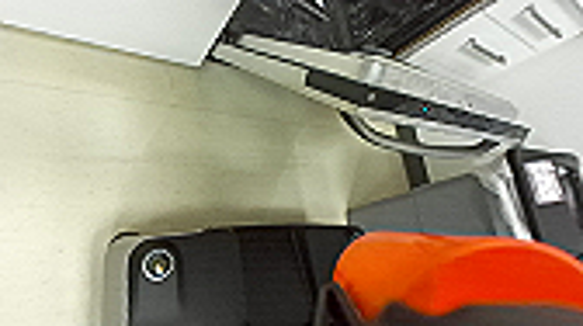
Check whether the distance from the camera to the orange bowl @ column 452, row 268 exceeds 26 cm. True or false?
false

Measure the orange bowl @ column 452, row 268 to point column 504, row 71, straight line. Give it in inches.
57.3 in

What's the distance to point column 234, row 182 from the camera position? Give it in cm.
104.2 cm

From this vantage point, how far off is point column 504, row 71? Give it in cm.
125.2 cm

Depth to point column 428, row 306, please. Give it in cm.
9.8 cm

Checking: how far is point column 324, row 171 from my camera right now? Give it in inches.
50.8 in

